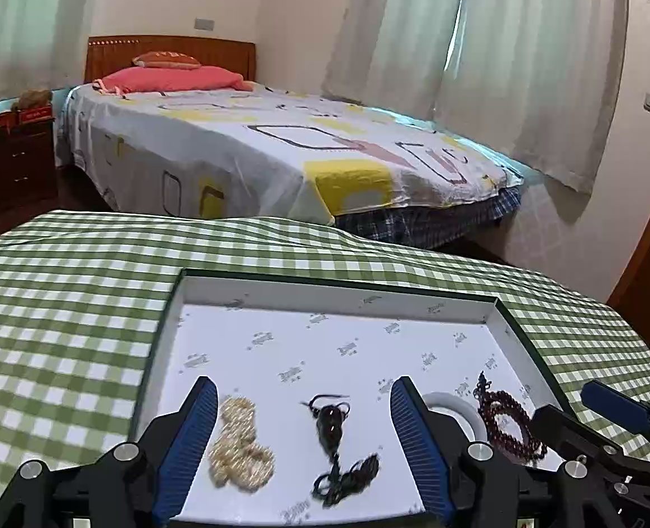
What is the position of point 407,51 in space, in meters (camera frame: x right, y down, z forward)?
(0.470, -1.187, 1.627)

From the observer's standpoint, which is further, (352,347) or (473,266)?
(473,266)

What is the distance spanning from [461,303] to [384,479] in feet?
0.707

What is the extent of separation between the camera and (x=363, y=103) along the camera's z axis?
191.0 centimetres

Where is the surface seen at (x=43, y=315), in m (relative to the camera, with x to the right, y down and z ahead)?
(-0.256, 0.041, 0.237)

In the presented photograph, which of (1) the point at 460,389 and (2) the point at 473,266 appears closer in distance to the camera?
(1) the point at 460,389

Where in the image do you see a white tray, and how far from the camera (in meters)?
(192, 294), 0.295 meters

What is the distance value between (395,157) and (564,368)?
638 millimetres

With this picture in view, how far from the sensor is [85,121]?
4.049ft

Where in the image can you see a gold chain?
[240,443]

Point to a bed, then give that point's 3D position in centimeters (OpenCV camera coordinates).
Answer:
(281, 159), at (-6.7, -16.7, 53.3)

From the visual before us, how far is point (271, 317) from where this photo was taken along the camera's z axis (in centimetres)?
30.5

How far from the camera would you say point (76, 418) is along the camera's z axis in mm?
172

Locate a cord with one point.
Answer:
[333,441]

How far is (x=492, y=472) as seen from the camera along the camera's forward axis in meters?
0.064

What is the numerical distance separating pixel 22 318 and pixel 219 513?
0.826ft

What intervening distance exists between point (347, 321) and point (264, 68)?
2.758 metres

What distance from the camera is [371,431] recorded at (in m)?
0.222

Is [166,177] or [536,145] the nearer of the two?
[166,177]

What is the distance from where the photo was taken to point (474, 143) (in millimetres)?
1619

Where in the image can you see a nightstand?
(18, 165)

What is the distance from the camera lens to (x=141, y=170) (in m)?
0.856
